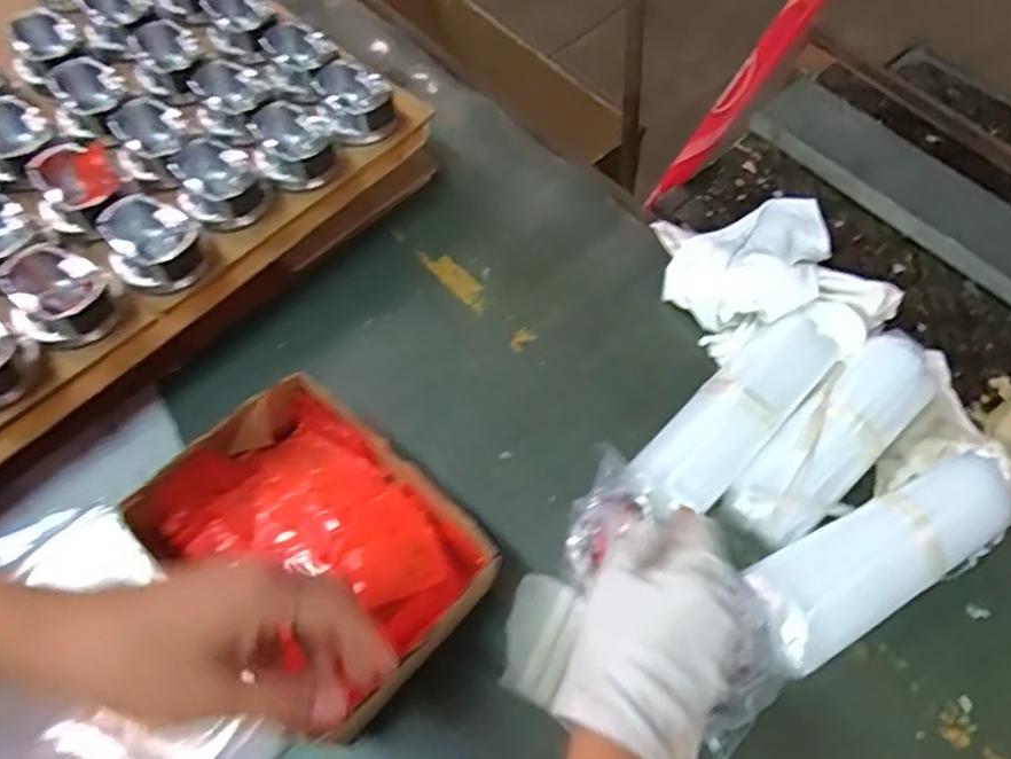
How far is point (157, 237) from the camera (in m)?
0.54
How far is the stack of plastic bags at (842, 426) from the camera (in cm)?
57.2
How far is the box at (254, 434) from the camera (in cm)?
49.3
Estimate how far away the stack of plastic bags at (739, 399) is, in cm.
57.9
